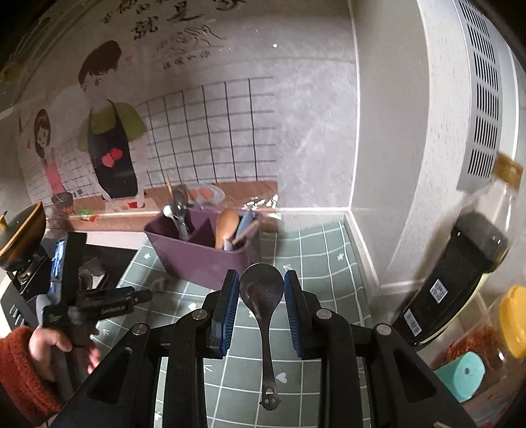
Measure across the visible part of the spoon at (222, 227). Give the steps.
Physical size ≈ 3.0 cm
Edges: (215, 226), (235, 231)
Size in the image = √((235 - 215)² + (231 - 226)²) = 21 px
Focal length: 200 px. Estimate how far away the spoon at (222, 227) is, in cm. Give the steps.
Distance = focal length · physical size / size in the image = 200 · 3.0 / 21 = 28.6 cm
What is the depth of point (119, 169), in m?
0.389
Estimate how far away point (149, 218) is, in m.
0.449
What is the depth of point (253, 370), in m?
0.208
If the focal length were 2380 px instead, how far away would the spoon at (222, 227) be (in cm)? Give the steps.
Distance = focal length · physical size / size in the image = 2380 · 3.0 / 21 = 340.0 cm
